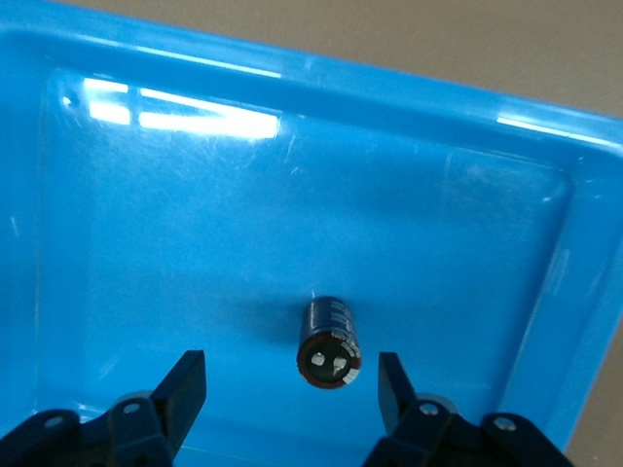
[request] Checking: how far is the point at column 257, row 233 from my camera right now? I need it in mm. Just the number.
[reply] 209
[request] Checking: how far is the point at column 244, row 350 from my camera right now? I need it in mm. Just the number.
[reply] 226
[request] Checking: how far is the point at column 104, row 107 from my camera right now? I need it in mm. Just the number.
[reply] 195
[request] Checking: how far is the point at column 40, row 351 from my camera right now? I need it in mm. Just the number.
[reply] 227
